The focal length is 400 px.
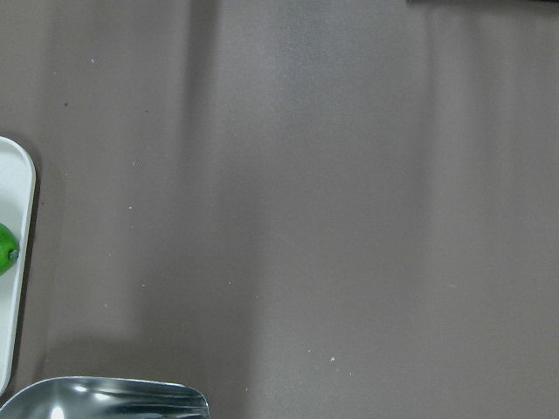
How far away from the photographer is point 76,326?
32.9 centimetres

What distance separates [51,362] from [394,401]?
0.277 meters

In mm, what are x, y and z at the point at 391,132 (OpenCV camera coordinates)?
(92, -63, 335)

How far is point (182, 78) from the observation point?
34.4cm

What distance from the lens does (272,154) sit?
33.7 centimetres

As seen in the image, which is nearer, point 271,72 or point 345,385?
point 345,385

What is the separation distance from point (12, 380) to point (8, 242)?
0.382 ft

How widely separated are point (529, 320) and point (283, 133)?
24.9 centimetres

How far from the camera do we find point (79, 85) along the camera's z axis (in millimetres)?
346

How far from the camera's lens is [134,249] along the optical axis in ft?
1.094

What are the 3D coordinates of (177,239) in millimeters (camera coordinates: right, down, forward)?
(-85, 26, 333)

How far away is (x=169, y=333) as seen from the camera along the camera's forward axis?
0.327 m

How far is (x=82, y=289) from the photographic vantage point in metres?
0.332

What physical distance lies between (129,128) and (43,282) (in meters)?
0.146

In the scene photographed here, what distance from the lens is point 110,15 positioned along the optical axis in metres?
0.351

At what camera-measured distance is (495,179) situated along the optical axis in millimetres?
330

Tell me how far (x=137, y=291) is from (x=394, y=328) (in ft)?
0.689

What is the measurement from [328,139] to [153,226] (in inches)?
6.41

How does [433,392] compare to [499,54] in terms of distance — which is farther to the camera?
[499,54]

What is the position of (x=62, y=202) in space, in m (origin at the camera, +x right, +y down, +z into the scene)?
(-0.183, -0.005, 0.338)
